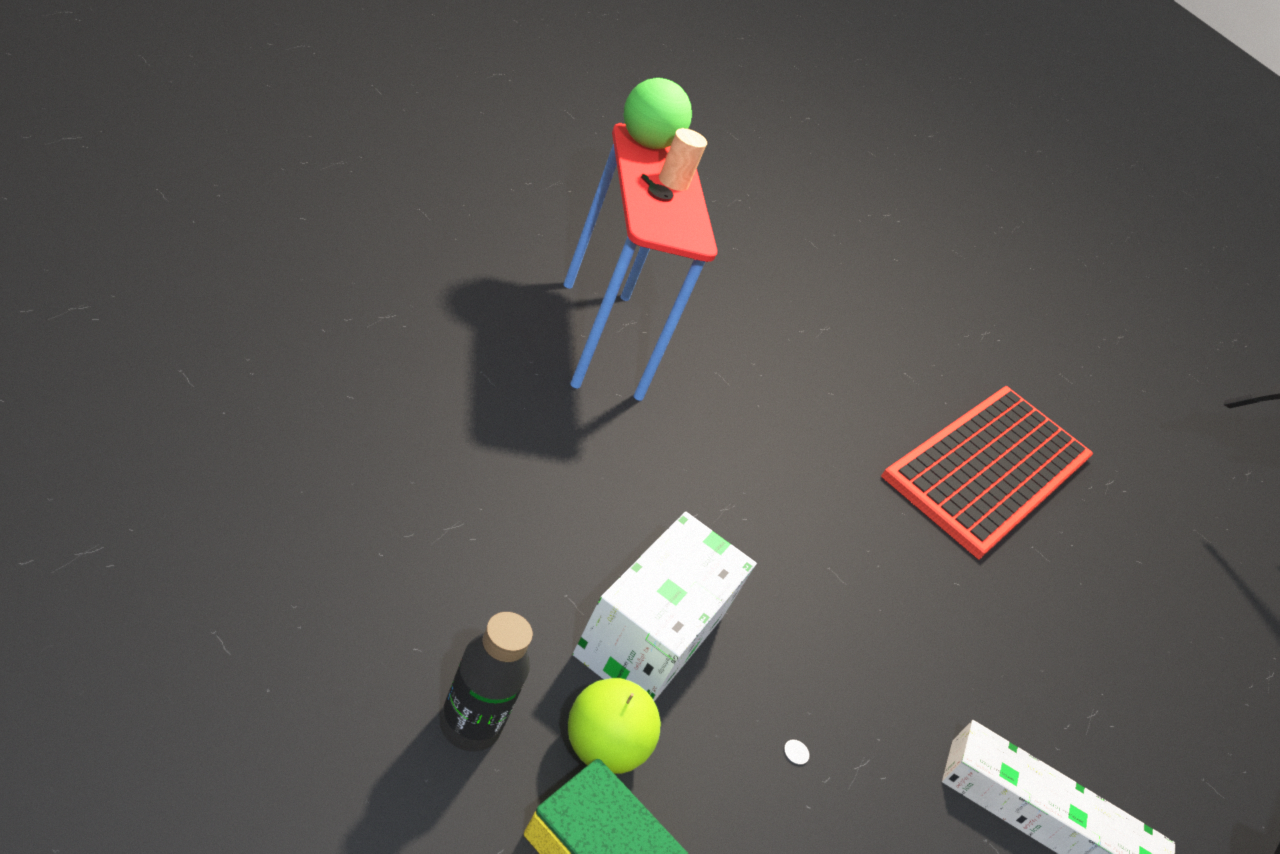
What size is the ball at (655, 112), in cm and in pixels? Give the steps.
Real span: about 6.4 cm
Edge pixels: (632, 136), (681, 88)
Span in pixels = sqrt((681 - 632)^2 + (136 - 88)^2) = 69 px
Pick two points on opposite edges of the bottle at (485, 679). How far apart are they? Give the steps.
Real span: about 4.4 cm
Edge pixels: (458, 669), (519, 693)
Span in pixels = sqrt((519 - 458)^2 + (693 - 669)^2) = 66 px
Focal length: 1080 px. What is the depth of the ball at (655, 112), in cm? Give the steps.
Depth = focal length * real span / span in pixels = 1080 * 6.4 / 69 = 100.2 cm
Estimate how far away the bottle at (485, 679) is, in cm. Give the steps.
Depth = focal length * real span / span in pixels = 1080 * 4.4 / 66 = 72.0 cm
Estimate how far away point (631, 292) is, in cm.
121.2
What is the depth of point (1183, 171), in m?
2.240
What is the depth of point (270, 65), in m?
1.331
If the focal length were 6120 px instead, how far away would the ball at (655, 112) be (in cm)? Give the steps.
Depth = focal length * real span / span in pixels = 6120 * 6.4 / 69 = 567.7 cm
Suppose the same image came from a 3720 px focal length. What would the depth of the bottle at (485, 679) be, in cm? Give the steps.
Depth = focal length * real span / span in pixels = 3720 * 4.4 / 66 = 248.0 cm
